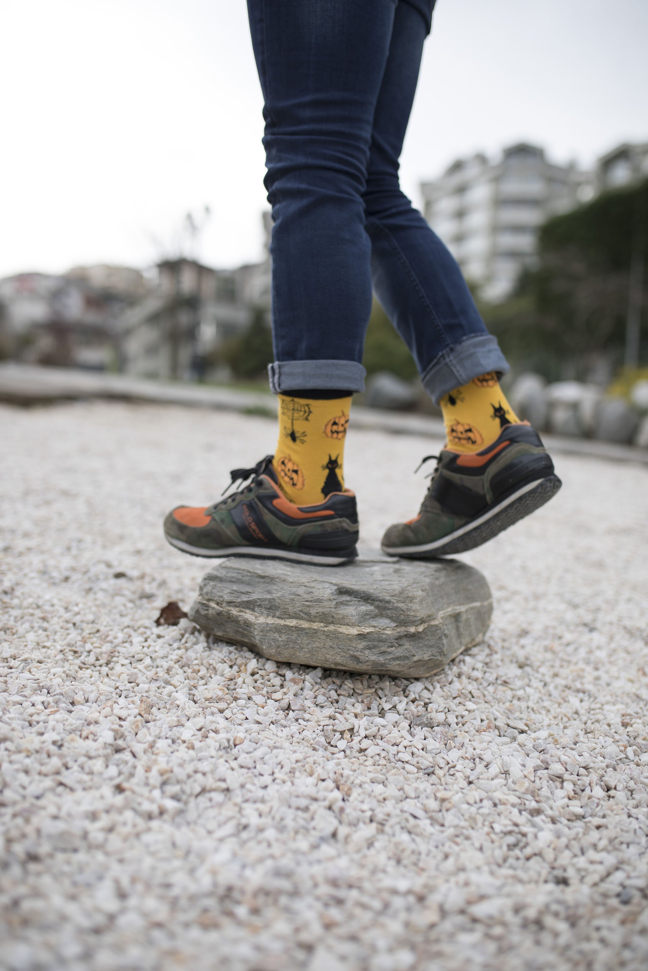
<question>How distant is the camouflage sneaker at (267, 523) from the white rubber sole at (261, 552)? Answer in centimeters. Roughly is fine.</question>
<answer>5 cm</answer>
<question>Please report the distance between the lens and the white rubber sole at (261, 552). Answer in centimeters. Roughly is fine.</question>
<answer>112 cm</answer>
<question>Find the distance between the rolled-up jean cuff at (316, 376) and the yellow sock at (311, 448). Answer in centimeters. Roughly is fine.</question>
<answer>12 cm</answer>
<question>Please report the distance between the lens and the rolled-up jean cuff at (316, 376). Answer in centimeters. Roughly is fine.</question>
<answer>99 cm</answer>
